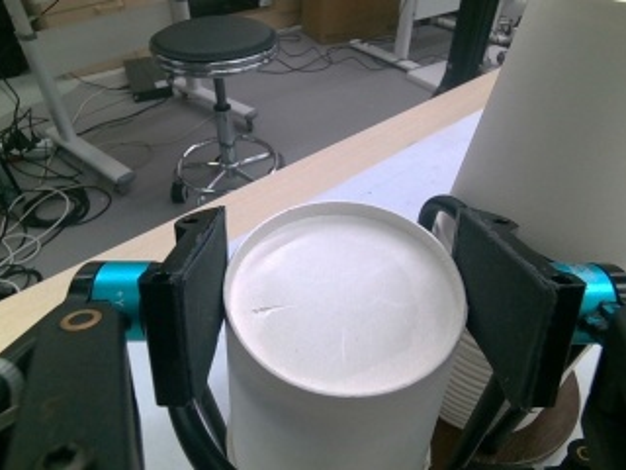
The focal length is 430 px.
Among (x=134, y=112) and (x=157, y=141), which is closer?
(x=157, y=141)

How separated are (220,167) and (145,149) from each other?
0.45 meters

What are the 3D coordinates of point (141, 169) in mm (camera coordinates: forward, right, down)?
(1516, -619, -237)

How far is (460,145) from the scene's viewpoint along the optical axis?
17.04 inches

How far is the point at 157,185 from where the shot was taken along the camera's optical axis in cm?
145.2

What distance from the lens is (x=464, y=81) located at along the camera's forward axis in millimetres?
1368

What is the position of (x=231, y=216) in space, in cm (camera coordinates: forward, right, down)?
(37.3, -7.2, -1.6)

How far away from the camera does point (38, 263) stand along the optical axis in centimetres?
118.5

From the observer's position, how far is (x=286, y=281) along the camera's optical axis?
0.09 metres

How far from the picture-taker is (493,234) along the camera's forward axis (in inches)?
3.62

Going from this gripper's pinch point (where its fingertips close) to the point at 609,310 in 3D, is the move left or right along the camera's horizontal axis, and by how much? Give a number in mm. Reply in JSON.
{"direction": "right", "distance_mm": 45}

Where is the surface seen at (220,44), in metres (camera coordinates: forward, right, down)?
(1.002, -0.222, -0.455)

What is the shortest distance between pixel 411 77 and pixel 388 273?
7.159 ft

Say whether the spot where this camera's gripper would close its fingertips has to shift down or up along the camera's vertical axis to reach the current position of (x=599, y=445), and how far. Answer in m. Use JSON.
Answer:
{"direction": "down", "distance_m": 0.028}

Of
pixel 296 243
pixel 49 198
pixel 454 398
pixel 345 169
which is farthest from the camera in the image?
pixel 49 198

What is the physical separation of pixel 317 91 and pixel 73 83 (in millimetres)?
1206

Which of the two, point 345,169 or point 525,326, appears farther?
point 345,169

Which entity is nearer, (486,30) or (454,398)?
(454,398)

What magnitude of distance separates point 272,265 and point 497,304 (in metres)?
0.05

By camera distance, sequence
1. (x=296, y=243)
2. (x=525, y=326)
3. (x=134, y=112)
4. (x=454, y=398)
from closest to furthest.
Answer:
(x=525, y=326) → (x=296, y=243) → (x=454, y=398) → (x=134, y=112)

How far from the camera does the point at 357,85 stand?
80.55 inches

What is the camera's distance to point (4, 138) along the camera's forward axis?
5.096 ft

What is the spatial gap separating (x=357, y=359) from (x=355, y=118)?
5.928 ft

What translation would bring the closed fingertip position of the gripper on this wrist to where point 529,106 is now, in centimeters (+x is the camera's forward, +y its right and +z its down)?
(0.9, 5.5, -4.4)

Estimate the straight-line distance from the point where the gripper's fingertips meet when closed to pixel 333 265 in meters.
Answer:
0.02

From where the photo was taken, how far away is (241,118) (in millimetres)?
1700

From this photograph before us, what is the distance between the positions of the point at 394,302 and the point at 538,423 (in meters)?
0.18
